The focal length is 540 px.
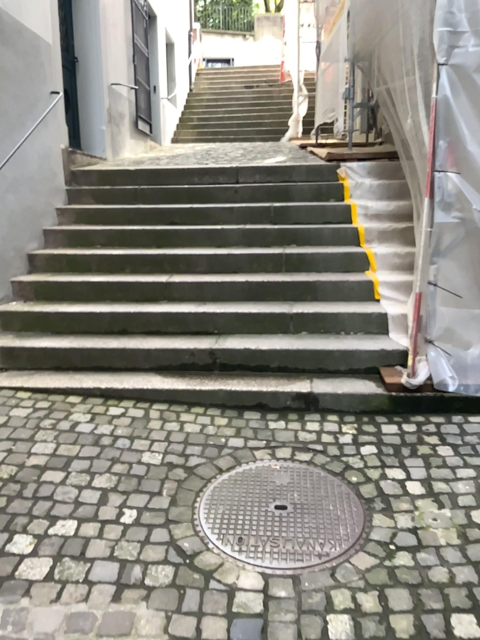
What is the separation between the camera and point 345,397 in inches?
122

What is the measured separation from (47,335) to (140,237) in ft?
4.20

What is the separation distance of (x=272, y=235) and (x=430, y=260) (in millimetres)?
1708

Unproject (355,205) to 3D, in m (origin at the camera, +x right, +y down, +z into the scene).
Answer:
(1.00, -0.93, 4.63)

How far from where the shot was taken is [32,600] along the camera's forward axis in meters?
1.75

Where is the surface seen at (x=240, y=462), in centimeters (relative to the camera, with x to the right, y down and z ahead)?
(1, 72, 259)

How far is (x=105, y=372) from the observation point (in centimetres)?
334

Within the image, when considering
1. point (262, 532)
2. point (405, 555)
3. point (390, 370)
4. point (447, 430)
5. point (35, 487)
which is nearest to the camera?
point (405, 555)

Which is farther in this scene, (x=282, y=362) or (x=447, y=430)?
(x=282, y=362)

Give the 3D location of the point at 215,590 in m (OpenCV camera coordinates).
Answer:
(-0.08, 0.94, 1.83)

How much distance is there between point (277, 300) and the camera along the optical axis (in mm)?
3822

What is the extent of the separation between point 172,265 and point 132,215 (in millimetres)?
851

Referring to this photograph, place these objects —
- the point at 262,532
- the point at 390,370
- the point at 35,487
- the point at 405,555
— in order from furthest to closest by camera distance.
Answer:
1. the point at 390,370
2. the point at 35,487
3. the point at 262,532
4. the point at 405,555

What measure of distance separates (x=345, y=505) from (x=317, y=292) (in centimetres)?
186

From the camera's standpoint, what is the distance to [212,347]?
3430mm

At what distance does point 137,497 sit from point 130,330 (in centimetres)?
154

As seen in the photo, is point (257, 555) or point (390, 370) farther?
point (390, 370)

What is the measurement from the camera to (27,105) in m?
4.27

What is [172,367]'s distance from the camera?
133 inches

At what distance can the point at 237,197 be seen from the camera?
4945mm

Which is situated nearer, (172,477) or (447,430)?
(172,477)

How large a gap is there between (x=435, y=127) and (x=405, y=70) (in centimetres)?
60

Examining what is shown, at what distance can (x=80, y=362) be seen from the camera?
3426mm
